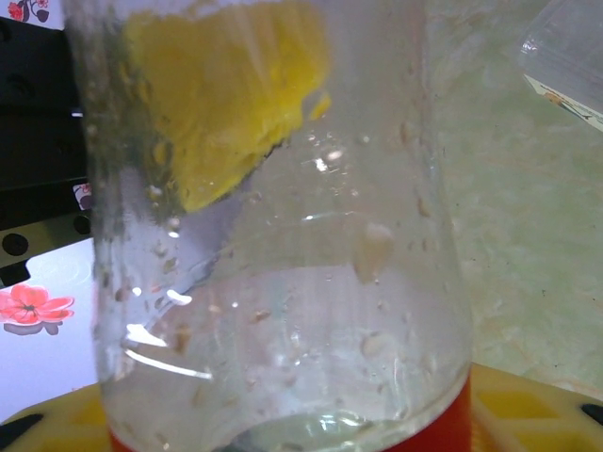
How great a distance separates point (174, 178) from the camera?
0.120 m

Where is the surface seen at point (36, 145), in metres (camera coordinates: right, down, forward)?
(-0.074, -0.022, 0.100)

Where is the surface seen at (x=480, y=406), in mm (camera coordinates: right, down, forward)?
(34, 34, 69)

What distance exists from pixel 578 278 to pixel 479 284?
0.059 m

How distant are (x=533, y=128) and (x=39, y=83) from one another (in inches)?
11.29

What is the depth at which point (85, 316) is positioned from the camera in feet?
1.967

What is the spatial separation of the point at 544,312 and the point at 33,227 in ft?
0.862

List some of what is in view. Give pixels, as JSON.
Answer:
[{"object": "clear bottle", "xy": [284, 283]}]

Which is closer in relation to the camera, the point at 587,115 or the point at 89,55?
the point at 89,55

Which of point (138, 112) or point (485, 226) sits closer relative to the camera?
point (138, 112)

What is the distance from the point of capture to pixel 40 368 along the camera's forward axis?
1.938 feet

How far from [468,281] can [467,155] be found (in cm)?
10.2

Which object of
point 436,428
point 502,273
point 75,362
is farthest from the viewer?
point 75,362

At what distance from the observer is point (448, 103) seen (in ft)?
1.059

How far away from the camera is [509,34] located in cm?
29.3

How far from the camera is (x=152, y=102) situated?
0.111 m

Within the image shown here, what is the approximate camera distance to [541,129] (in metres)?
0.255

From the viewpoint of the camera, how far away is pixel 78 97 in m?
0.106
